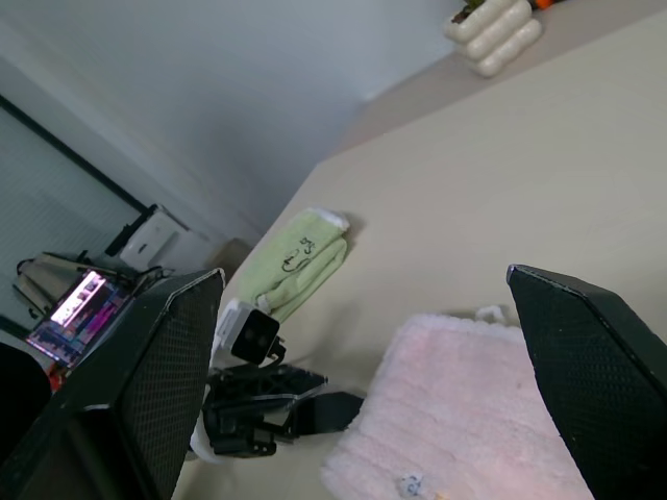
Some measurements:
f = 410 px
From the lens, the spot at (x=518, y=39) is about 51.7 centimeters away.
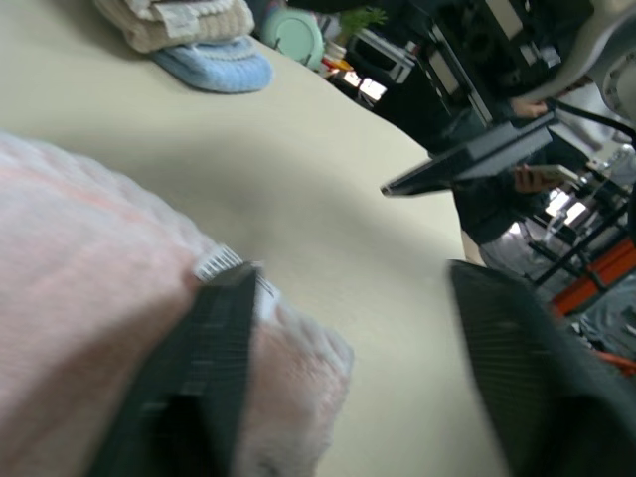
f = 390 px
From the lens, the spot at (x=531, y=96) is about 15.6 centimeters away.
